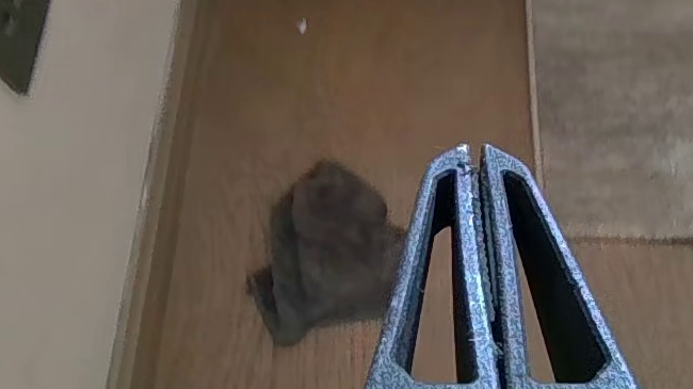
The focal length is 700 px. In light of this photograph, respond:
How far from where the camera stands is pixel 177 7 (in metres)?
0.817

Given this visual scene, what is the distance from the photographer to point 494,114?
0.819m

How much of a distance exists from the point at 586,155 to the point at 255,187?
1.255ft

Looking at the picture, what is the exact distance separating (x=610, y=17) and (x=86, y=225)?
2.143ft

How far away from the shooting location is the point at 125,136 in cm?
67.5

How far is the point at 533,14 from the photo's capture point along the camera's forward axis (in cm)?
86.6

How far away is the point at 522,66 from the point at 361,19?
0.694 feet

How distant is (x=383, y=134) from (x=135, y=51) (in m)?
0.284

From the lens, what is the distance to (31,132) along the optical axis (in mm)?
509

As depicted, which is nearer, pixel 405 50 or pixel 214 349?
pixel 214 349

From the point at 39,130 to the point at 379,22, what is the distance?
0.478 m

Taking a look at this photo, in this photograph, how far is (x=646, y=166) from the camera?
2.526 feet

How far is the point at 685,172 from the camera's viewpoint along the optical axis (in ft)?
2.505

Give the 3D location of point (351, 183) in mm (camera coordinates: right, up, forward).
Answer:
(8, 12, 798)

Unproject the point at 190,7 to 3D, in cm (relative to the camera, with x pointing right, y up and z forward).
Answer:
(-18.1, 21.9, 84.1)

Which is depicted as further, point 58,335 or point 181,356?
point 181,356

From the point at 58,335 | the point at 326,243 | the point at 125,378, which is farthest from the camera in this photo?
the point at 326,243

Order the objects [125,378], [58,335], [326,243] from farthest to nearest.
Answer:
[326,243] > [125,378] > [58,335]

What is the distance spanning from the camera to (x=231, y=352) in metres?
0.730

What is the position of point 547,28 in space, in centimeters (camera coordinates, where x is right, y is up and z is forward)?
(25.3, 20.9, 85.5)

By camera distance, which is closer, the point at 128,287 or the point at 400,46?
the point at 128,287

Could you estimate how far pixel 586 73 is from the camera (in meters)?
0.825

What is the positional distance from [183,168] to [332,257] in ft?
0.663
